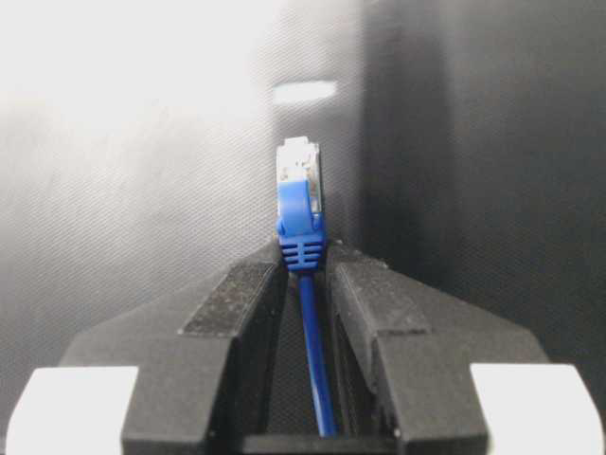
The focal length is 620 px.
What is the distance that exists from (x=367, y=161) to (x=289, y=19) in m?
0.056

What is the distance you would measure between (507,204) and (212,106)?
3.64 inches

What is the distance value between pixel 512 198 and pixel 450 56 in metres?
0.049

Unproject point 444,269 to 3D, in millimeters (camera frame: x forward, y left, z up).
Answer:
(166, -39, -9)

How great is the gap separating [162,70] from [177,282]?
0.231 feet

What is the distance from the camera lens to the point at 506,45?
7.31 inches

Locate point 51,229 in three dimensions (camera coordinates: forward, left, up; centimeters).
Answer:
(18.3, 7.4, 0.2)

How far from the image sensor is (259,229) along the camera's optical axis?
0.576ft

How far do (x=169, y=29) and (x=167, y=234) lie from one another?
0.071 meters

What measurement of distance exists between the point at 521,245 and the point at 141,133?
11.7 cm

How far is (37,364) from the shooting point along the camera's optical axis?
0.554 ft

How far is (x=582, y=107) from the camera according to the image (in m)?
0.177

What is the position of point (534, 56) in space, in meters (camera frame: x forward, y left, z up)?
(0.184, -0.070, 0.054)

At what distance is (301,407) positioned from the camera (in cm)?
15.8

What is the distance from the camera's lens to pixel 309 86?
18.9cm

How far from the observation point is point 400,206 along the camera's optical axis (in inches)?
6.82

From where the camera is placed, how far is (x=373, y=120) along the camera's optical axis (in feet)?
0.601

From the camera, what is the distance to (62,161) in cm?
19.0
